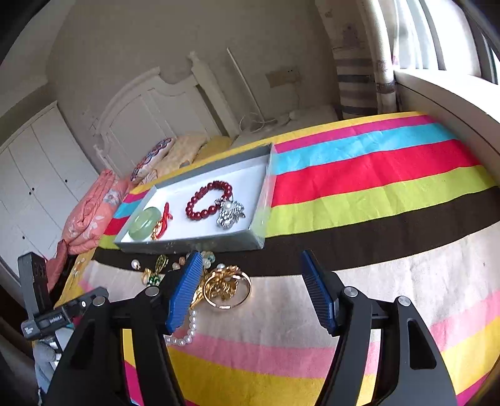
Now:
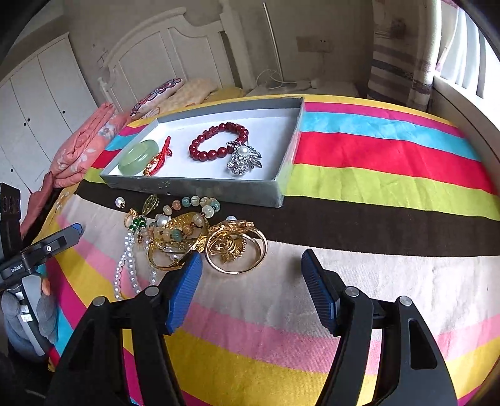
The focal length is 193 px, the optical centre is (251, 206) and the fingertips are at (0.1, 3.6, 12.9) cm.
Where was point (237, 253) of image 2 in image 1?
[232, 292]
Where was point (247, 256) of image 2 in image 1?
[240, 292]
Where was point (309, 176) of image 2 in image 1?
[285, 215]
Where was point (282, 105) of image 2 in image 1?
[257, 155]
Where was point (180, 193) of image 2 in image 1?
[183, 250]
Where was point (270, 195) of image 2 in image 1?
[252, 240]
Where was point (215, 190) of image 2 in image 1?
[210, 244]
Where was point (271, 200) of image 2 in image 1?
[253, 244]
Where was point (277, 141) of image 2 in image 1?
[256, 189]
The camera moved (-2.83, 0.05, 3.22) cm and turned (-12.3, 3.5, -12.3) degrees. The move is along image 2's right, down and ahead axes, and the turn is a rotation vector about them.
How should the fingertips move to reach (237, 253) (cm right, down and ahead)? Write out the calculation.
Same point in image 1: (232, 292)
Lens distortion: too large to triangulate
Depth ~ 13.2 cm
Right of the camera = (x - centre x) * depth / focal length = (237 - 251) * 13.2 / 193 = -1.0 cm
Down from the camera = (y - centre y) * depth / focal length = (253 - 206) * 13.2 / 193 = 3.2 cm
From the fingertips = (right, down, depth) - fingertips = (-1.0, 3.2, 13.2) - (0.1, 3.6, 12.9) = (-1.1, -0.4, 0.3) cm
Between the fingers? yes
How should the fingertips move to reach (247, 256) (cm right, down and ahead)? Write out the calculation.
Same point in image 1: (240, 292)
Lens distortion: small
With the camera's turn undone = (240, 292) rotated by (12.3, -3.5, 12.3) degrees = (216, 242)
Shift in x = 216 - 247 = -31 px
Pixels from centre = 216 - 251 = -35 px
Depth = (focal length * move right - pixels from centre * move ahead) / shift = (193 * (-2.83) - (-35) * 3.22) / (-31) = (-546.19 - (-112.7)) / (-31) = -433.49 / (-31) = 14.0 cm
Right of the camera = (x - centre x) * depth / focal length = (247 - 251) * 14.0 / 193 = -0.3 cm
Down from the camera = (y - centre y) * depth / focal length = (256 - 206) * 14.0 / 193 = 3.6 cm
From the fingertips = (right, down, depth) - fingertips = (-0.3, 3.6, 14.0) - (0.1, 3.6, 12.9) = (-0.4, 0.0, 1.1) cm
Between the fingers? maybe
